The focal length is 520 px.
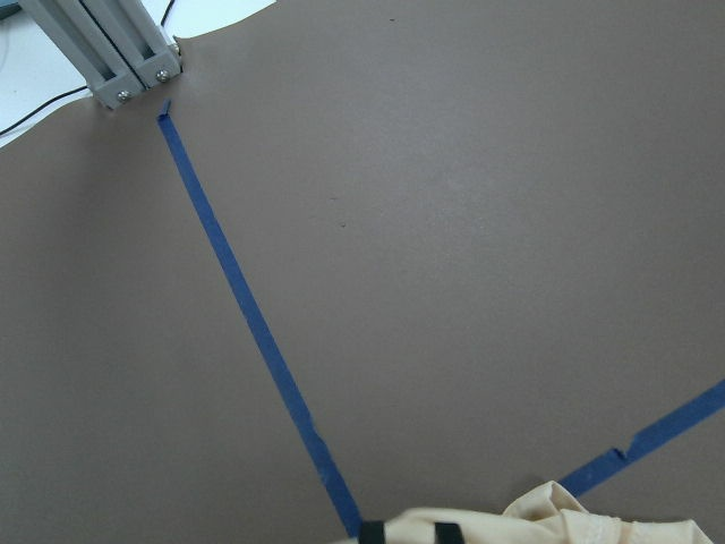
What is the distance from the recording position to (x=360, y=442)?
274 mm

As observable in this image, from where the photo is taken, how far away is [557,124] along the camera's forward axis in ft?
1.09

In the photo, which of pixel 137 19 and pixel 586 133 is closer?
pixel 586 133

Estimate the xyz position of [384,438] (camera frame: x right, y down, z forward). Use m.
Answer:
(0.011, 0.087, 0.273)

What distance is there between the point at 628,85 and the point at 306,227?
8.83 inches

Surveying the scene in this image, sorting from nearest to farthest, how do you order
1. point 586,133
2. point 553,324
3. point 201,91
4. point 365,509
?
point 365,509 → point 553,324 → point 586,133 → point 201,91

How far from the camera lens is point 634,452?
0.819ft

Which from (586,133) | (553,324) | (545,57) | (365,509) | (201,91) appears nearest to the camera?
(365,509)

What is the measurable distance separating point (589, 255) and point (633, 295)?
0.03 m

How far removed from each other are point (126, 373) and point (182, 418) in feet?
0.16

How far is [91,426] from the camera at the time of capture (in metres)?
0.30

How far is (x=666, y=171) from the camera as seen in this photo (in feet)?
1.00

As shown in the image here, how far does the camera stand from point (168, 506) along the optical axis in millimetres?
278

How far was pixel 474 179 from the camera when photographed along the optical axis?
12.83 inches

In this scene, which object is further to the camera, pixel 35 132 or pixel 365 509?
pixel 35 132

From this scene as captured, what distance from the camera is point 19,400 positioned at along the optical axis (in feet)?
1.05

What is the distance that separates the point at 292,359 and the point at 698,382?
0.21 m

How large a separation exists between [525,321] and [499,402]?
47 mm

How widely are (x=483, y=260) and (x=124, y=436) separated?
0.23m

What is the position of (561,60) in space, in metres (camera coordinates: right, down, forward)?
(0.132, -0.141, 0.351)

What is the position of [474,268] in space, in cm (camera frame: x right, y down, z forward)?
(6.4, -0.1, 30.2)

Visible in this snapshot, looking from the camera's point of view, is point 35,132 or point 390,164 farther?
point 35,132

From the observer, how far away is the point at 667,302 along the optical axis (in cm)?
27.5
